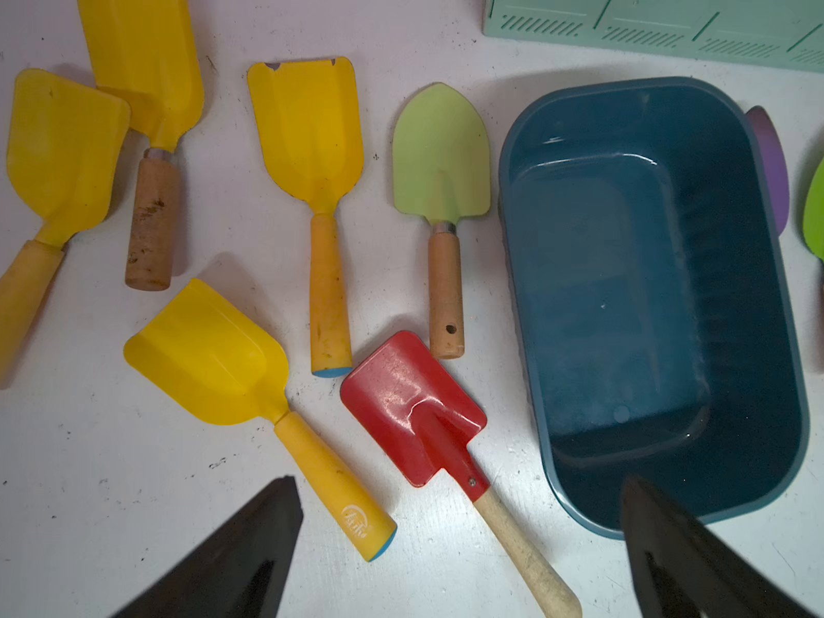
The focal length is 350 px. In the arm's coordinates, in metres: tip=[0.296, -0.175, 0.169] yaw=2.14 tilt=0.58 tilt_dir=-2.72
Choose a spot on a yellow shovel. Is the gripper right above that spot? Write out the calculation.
Yellow shovel: at (69, 121)
Spot straight below the gripper: (437, 403)
Offset right in the picture ~ -0.235 m
Offset up in the picture ~ 0.174 m
Picture right, in the arm's axes = (cos(yaw), sin(yaw)) = (cos(2.14), sin(2.14)) = (-0.539, 0.842)
Picture up, in the arm's axes = (-sin(yaw), cos(yaw)) = (-0.842, -0.539)
Move = offset right * picture right + offset up * picture up = -0.235 * (-0.539, 0.842) + 0.174 * (-0.842, -0.539) = (-0.020, -0.292) m
Target = tip + move = (0.296, -0.175) + (-0.020, -0.292) = (0.276, -0.467) m
Distance to move = sqrt((-0.020)**2 + (-0.292)**2) = 0.293 m
Lined up (within 0.02 m)? 0.293 >= 0.02, so no
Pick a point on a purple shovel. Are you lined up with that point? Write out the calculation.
Purple shovel: at (780, 183)
Spot straight below the gripper: (437, 403)
Offset right in the picture ~ 0.276 m
Offset up in the picture ~ 0.157 m
Picture right, in the arm's axes = (cos(yaw), sin(yaw)) = (cos(2.14), sin(2.14)) = (-0.539, 0.842)
Picture up, in the arm's axes = (-sin(yaw), cos(yaw)) = (-0.842, -0.539)
Move = offset right * picture right + offset up * picture up = 0.276 * (-0.539, 0.842) + 0.157 * (-0.842, -0.539) = (-0.281, 0.148) m
Target = tip + move = (0.296, -0.175) + (-0.281, 0.148) = (0.015, -0.027) m
Distance to move = sqrt((-0.281)**2 + 0.148**2) = 0.318 m
Lined up (within 0.02 m)? 0.318 >= 0.02, so no
